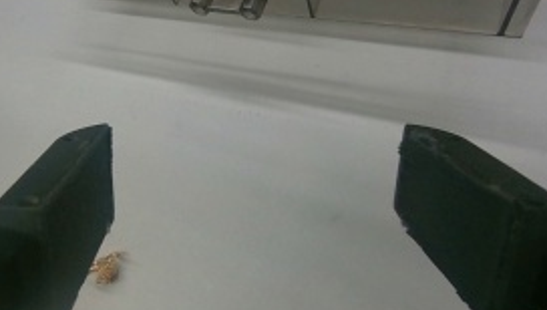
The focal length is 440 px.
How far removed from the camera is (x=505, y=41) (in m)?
0.208

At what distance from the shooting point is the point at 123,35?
0.261 metres

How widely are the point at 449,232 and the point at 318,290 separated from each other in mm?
108

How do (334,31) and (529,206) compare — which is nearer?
(529,206)

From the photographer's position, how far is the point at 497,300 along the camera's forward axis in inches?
3.02

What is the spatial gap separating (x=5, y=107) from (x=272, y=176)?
0.184 metres

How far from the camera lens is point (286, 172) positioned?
0.207 m

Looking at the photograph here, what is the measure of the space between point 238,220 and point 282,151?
0.126ft

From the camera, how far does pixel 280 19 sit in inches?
9.42

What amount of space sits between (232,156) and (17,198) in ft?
0.504

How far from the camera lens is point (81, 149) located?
8.0 centimetres

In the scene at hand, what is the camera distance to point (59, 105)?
0.251 m

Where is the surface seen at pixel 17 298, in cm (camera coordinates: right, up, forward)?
(-4.0, -2.3, 6.5)

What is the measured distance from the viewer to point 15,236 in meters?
0.062

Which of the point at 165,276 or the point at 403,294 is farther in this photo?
the point at 165,276

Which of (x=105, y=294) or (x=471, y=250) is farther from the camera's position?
(x=105, y=294)

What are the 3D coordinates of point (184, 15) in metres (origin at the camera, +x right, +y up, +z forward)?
(-0.054, 0.085, 0.256)

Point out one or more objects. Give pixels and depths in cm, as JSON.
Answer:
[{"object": "drawer handle", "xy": [226, 1], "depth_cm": 18.9}]
